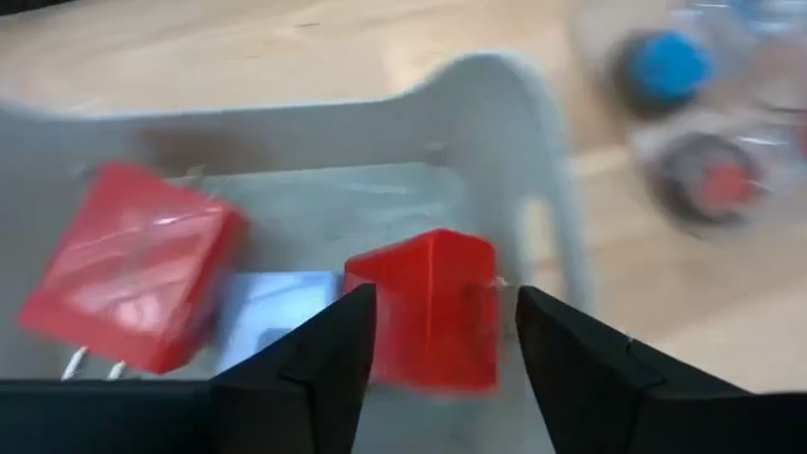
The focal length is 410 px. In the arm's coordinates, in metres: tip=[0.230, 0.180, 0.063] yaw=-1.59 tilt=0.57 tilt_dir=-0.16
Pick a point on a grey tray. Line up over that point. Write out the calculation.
Grey tray: pixel (505, 107)
Spot straight below the gripper: (415, 309)
Offset right in the picture ≈ 0.023 m
Offset up in the picture ≈ 0.064 m
Picture right, in the arm's axes = (cos(yaw), sin(yaw)) = (cos(-1.59), sin(-1.59)) = (-0.019, -1.000)
Picture up, in the arm's axes = (-sin(yaw), cos(yaw)) = (1.000, -0.019)
Move = offset right × picture right + offset up × picture up = 0.023 × (-0.019, -1.000) + 0.064 × (1.000, -0.019) = (0.064, -0.024) m
Goal = tip + move = (0.230, 0.180) + (0.064, -0.024) = (0.294, 0.156) m
Length of the move = √(0.064² + (-0.024)²) = 0.068 m
Already lined up (within 0.02 m)? 0.068 ≥ 0.02, so no
